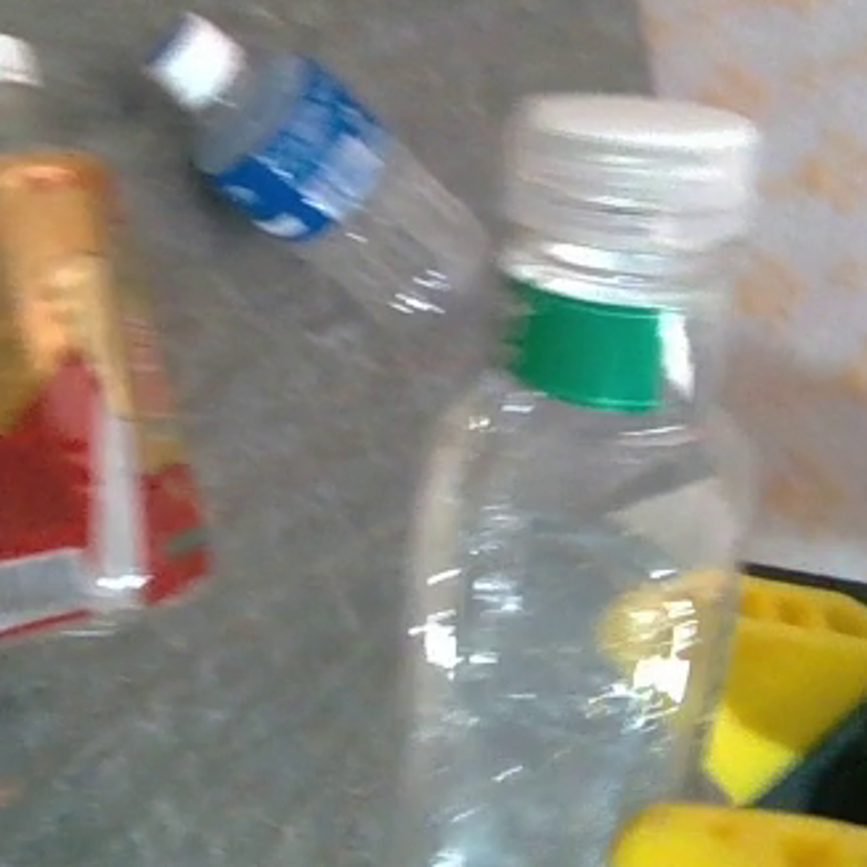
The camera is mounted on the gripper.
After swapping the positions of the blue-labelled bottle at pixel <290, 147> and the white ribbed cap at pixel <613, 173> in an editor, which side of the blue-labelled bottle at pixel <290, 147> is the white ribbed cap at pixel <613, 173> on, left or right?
Left.
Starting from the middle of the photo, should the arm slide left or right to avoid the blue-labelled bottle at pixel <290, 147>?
Right.
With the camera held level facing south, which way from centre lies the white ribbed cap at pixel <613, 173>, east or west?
West.
